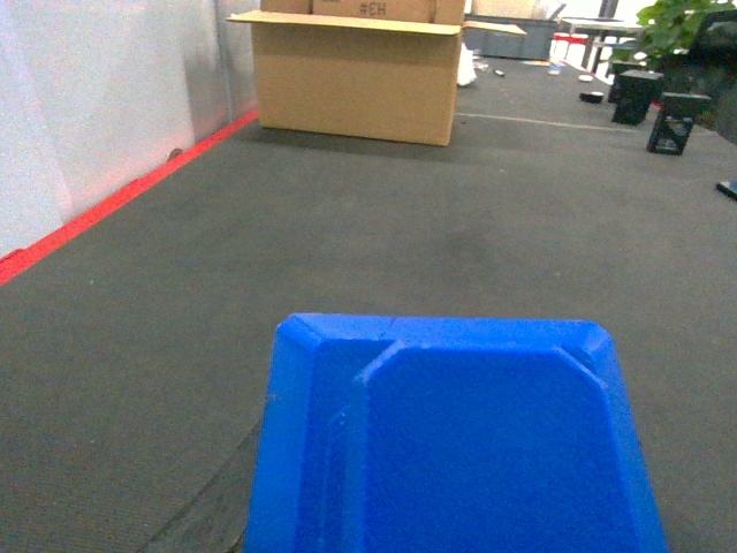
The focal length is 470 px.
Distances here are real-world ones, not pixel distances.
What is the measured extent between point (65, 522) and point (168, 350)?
0.17 meters

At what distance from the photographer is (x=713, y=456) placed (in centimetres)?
37.4

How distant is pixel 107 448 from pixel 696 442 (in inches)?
18.62

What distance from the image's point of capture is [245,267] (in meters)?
0.59

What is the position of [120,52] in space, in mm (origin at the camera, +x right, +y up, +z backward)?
(-418, 384, -746)

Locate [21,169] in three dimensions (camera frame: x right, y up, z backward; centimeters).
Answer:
(-45.5, 15.2, -58.9)

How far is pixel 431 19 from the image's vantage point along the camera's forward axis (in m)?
0.96

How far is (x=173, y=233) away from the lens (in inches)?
25.90

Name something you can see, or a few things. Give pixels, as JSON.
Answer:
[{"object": "open cardboard box", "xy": [358, 75]}]

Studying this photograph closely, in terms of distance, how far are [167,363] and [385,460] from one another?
42.6cm

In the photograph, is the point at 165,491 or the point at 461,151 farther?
the point at 461,151

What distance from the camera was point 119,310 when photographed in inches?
19.73

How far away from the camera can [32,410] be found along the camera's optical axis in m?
0.38

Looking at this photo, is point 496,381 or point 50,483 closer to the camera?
point 496,381

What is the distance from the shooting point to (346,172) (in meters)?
0.90

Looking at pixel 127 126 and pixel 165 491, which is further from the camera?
pixel 127 126

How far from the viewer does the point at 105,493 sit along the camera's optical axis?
0.32 meters
